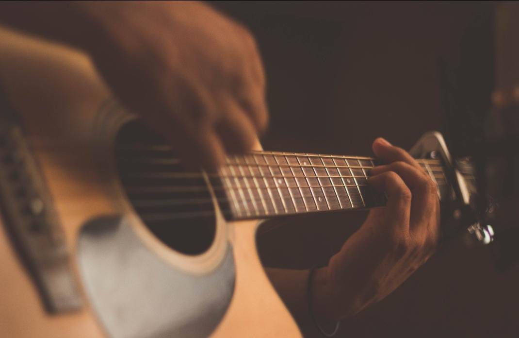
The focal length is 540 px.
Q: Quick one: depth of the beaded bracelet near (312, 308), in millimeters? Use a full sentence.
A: The depth of the beaded bracelet near (312, 308) is 512 mm.
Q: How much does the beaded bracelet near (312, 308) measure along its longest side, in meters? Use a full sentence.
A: A ruler laid along the beaded bracelet near (312, 308) would read about 0.063 m.
